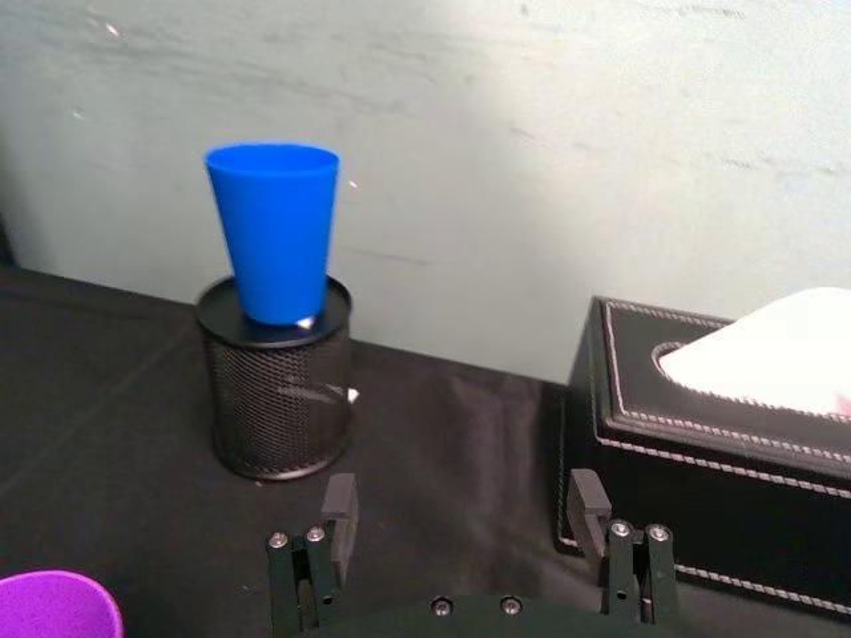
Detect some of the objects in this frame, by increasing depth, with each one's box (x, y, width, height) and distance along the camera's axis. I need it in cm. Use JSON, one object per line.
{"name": "blue plastic cup", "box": [206, 142, 133, 184], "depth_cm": 23.0}
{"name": "black leather tissue box", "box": [557, 298, 294, 321], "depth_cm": 23.3}
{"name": "white tissue", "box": [660, 287, 191, 129], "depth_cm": 25.5}
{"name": "black mesh pen holder", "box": [197, 278, 154, 202], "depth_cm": 27.1}

